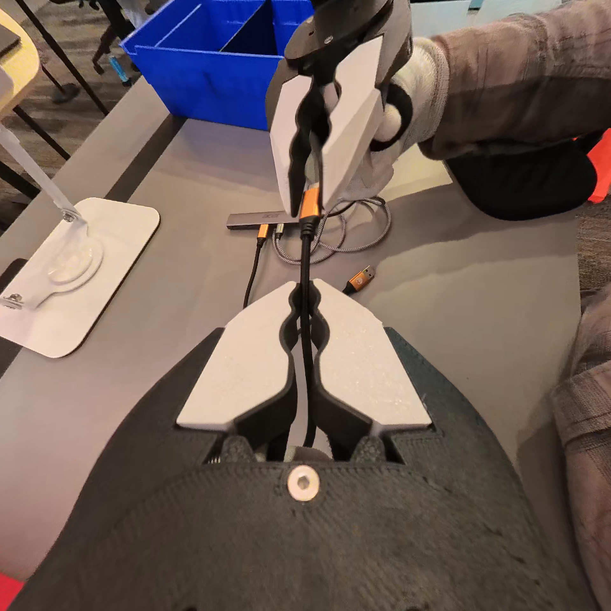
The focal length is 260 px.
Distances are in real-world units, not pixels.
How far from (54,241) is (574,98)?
623 millimetres

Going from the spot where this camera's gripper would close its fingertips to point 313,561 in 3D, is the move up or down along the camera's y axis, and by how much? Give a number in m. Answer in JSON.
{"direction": "down", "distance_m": 0.051}

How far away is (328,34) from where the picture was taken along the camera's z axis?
159 mm

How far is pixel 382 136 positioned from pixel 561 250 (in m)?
0.234

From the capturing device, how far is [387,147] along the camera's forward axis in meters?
0.186

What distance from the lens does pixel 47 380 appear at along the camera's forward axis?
0.289m

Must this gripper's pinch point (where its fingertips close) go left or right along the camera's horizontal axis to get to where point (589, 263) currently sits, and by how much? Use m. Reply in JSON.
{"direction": "right", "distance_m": 1.088}

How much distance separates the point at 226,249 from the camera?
1.069ft

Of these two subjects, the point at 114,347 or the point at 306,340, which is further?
the point at 114,347

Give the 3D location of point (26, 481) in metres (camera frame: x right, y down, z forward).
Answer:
(-0.271, 0.171, 0.249)

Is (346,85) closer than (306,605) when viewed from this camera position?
No

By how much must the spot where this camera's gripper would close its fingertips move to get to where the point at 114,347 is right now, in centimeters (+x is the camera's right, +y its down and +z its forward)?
(-21.9, 5.9, 15.1)

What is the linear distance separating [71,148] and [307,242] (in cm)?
262.8

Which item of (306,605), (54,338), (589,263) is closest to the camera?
(306,605)

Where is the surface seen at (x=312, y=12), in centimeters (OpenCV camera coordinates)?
(1.0, -46.6, 40.8)

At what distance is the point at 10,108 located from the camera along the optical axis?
0.784 ft

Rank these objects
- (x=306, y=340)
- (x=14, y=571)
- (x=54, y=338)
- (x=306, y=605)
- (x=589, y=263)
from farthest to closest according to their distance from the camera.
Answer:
(x=589, y=263) > (x=54, y=338) > (x=14, y=571) > (x=306, y=340) > (x=306, y=605)

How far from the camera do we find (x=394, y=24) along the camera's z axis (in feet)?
0.456

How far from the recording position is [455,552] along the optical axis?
4.1cm

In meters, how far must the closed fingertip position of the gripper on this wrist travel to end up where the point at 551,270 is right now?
0.271

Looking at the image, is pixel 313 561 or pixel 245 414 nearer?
pixel 313 561

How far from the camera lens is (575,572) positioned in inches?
6.78

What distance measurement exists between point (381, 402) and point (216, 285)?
274 millimetres

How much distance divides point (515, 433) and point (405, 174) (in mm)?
303

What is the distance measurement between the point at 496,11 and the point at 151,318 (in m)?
0.751

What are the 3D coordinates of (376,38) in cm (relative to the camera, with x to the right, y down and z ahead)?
(3.9, -14.8, 14.2)

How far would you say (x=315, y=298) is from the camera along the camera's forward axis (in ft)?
0.372
